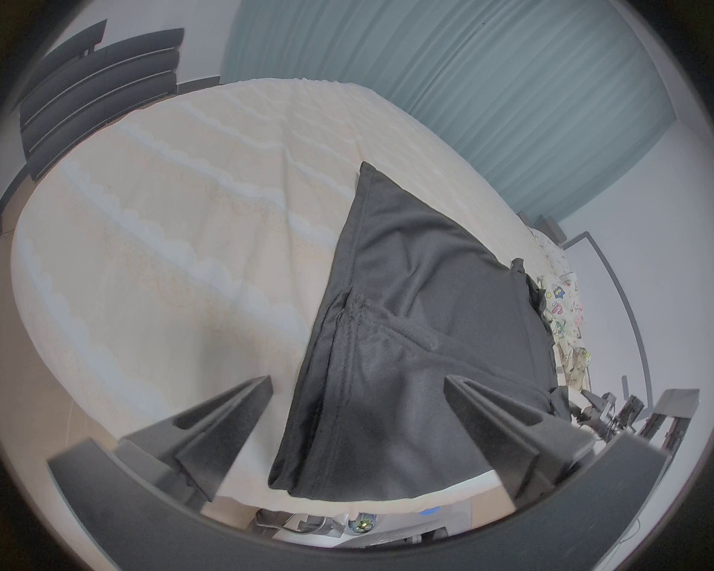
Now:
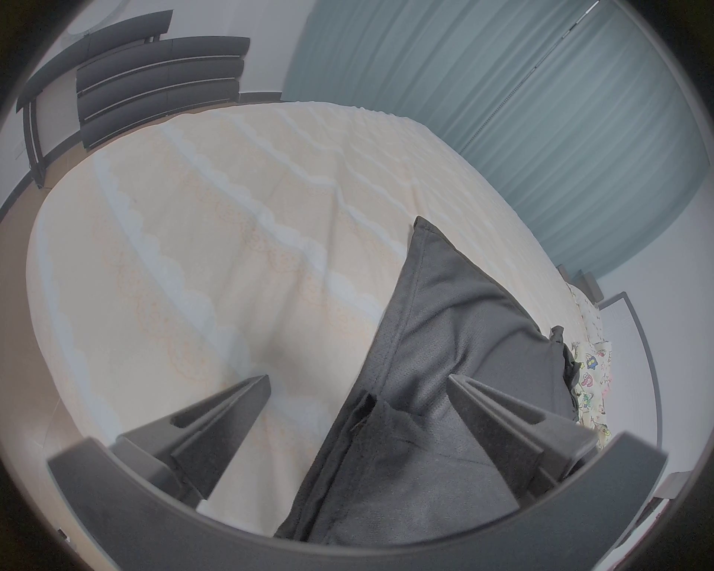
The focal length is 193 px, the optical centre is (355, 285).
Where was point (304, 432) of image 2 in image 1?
[284, 335]
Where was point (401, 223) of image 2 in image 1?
[347, 172]
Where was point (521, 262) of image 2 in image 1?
[474, 203]
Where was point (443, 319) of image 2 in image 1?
[393, 240]
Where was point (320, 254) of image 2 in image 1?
[277, 199]
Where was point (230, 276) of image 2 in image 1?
[203, 224]
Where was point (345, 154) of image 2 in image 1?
[289, 121]
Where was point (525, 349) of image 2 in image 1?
[483, 272]
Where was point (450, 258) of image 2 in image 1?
[395, 194]
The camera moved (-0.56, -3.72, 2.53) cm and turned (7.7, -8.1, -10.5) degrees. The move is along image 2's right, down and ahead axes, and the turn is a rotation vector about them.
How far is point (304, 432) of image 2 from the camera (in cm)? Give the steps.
Match in image 1: (284, 335)
Lens distortion: too large to triangulate
Depth by eye ≈ 8.0 cm
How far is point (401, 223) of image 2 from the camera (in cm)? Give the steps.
Match in image 1: (347, 172)
Lens distortion: too large to triangulate
Depth by eye ≈ 20.8 cm
